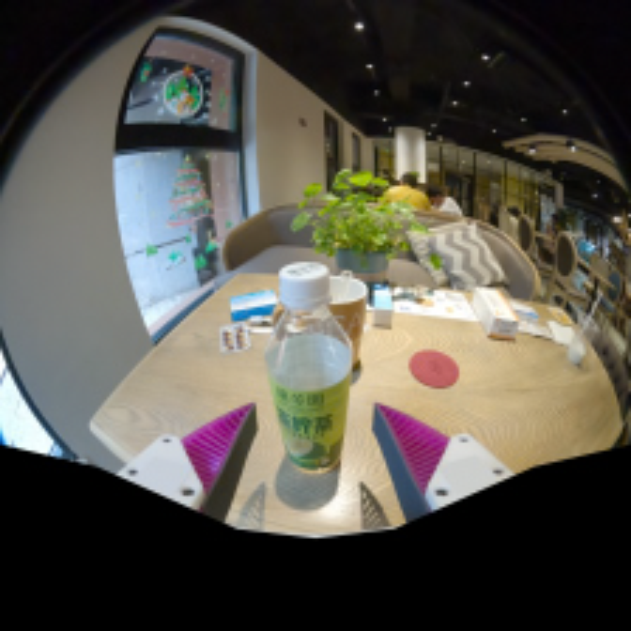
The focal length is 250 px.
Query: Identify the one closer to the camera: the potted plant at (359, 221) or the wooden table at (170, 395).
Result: The wooden table
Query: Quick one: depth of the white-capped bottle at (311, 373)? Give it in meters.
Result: 0.152 meters
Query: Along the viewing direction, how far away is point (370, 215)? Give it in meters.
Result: 0.487 meters
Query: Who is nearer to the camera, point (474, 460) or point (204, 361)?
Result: Point (474, 460)
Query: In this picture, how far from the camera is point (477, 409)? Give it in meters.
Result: 0.279 meters
